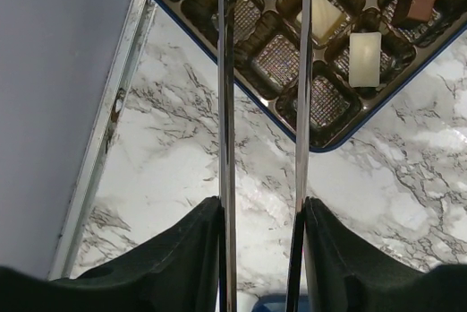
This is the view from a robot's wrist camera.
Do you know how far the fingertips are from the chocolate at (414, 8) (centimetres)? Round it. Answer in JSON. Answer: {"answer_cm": 16}
